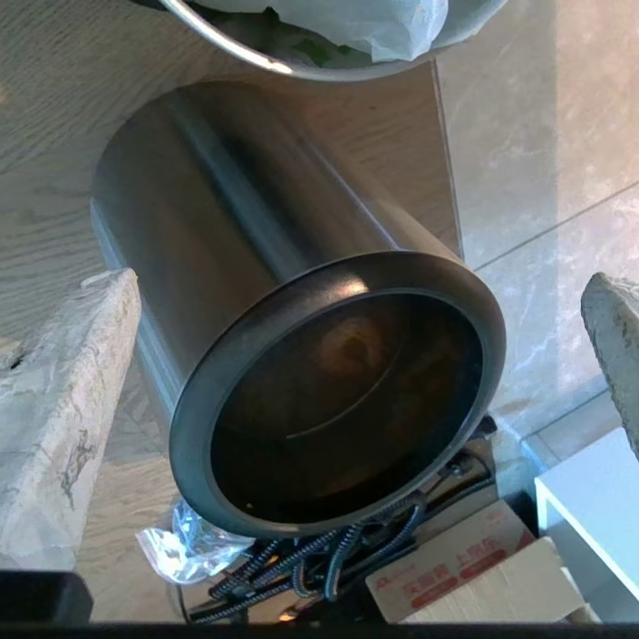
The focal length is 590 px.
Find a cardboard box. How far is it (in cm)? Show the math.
Location: (490, 536)
Edge pixels: (377, 603), (520, 519)
Apparent size = sqrt((520 - 377)^2 + (603 - 519)^2) = 166 px
Real size ≈ 31.3 cm
Depth = focal length * real size / apparent size = 590 * 31.3 / 166 = 111.2 cm
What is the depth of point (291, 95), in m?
0.53
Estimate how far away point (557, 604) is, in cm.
95.4
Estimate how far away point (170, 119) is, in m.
0.45
